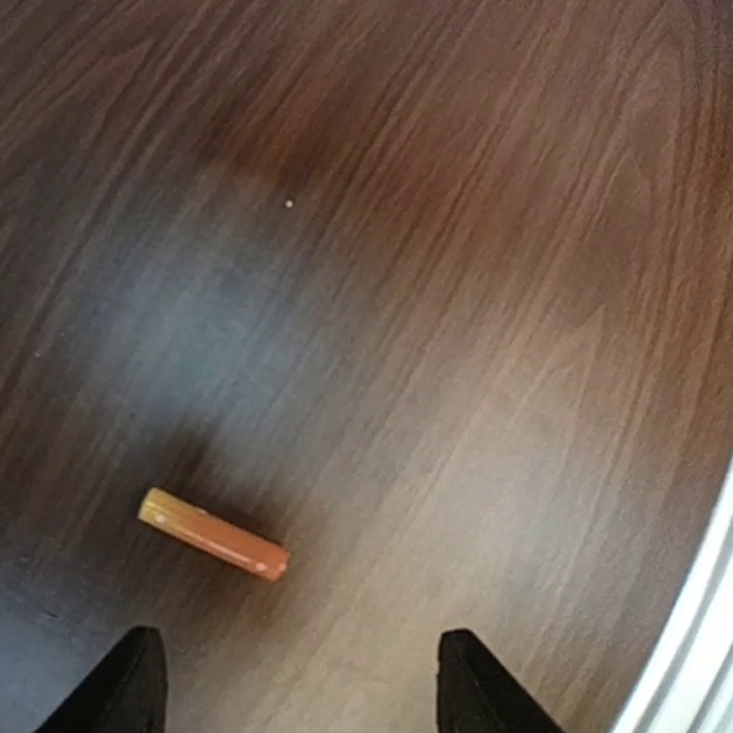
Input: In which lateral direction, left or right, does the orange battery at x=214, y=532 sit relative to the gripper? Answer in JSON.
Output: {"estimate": "left"}
